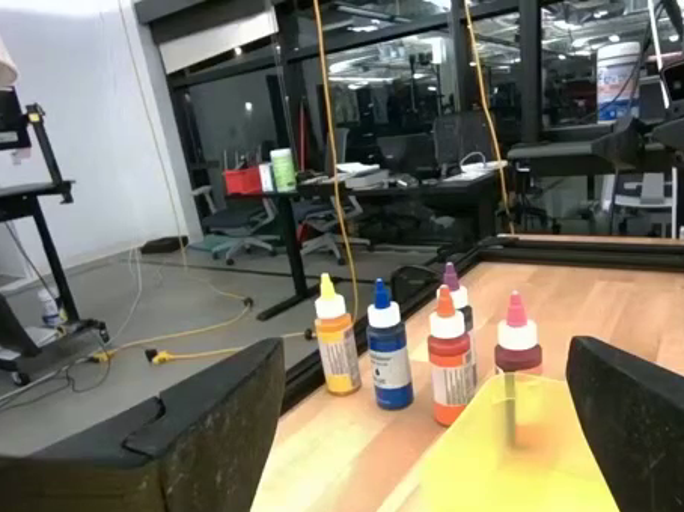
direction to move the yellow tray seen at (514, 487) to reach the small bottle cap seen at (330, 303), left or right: left
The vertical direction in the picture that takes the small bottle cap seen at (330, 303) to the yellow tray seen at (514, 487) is down.
